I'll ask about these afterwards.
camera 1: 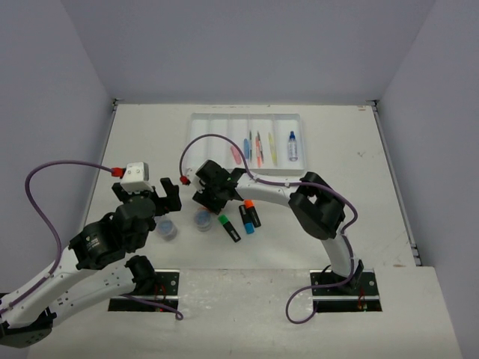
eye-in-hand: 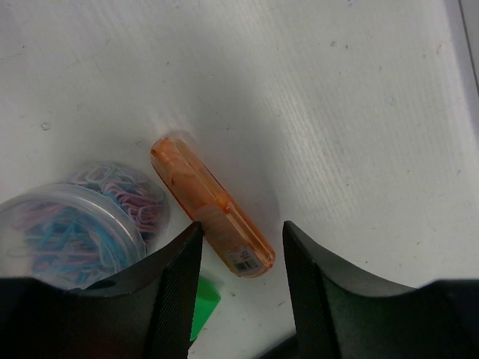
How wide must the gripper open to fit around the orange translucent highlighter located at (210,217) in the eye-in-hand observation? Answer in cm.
2.2
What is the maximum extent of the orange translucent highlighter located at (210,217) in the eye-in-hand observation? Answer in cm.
8.6
